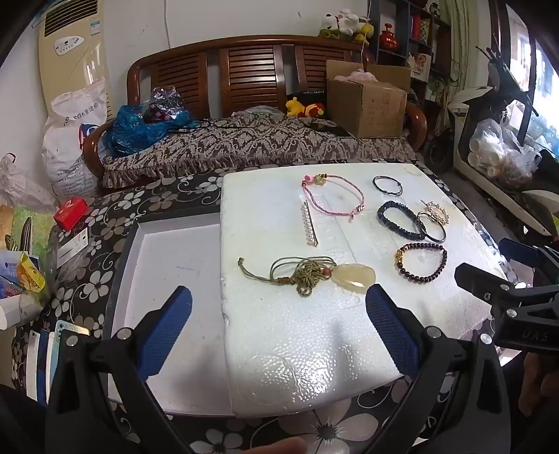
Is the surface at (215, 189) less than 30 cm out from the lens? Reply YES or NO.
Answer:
NO
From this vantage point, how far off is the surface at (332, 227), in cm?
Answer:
It's roughly 22.1 cm from the lens.
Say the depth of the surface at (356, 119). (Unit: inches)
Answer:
About 33.3 in from the camera.
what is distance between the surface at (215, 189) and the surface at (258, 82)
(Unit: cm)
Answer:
~102.4 cm
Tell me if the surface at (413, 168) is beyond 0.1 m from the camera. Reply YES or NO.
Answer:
YES
